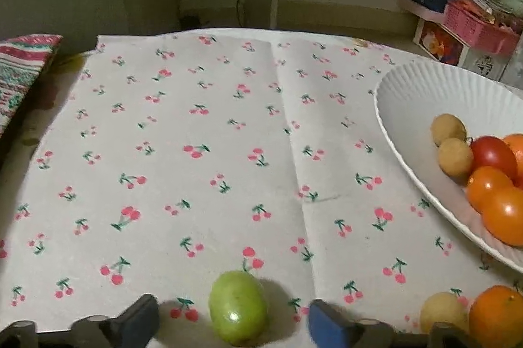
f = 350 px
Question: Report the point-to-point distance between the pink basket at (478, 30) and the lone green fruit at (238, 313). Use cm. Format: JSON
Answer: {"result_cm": 120.0}

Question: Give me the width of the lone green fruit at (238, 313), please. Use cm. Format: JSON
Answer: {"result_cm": 2.5}

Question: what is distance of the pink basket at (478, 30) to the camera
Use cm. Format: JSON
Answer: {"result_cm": 75.7}

